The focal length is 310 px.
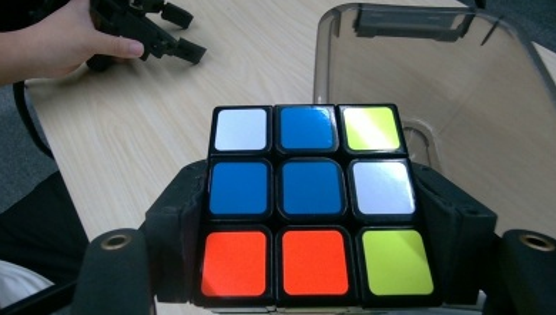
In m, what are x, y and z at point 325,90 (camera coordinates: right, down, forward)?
(0.034, -0.047, 0.218)

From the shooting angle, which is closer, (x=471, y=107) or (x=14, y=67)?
(x=471, y=107)

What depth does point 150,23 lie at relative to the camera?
13.95 inches

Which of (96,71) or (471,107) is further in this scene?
(96,71)

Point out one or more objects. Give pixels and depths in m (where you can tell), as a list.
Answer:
- clear brown plastic bin [488, 101]
- scrambled puzzle cube [311, 203]: 0.083 m

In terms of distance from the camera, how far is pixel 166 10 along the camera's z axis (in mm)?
433

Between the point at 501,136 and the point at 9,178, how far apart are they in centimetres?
137.3

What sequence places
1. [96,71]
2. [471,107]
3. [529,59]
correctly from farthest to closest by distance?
[96,71] > [471,107] > [529,59]

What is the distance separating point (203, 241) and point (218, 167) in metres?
0.02

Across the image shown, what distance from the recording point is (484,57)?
27.2 cm

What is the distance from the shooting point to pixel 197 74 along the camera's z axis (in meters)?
0.41

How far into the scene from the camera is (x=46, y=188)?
0.40 m

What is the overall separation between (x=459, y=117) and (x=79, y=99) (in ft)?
1.46

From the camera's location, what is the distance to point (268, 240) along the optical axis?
0.08 meters

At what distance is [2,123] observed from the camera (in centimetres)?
118.8

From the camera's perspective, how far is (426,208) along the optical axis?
0.08 meters

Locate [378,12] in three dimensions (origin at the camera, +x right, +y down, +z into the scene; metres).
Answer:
(0.087, -0.126, 0.269)

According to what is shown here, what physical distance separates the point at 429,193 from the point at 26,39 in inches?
16.20
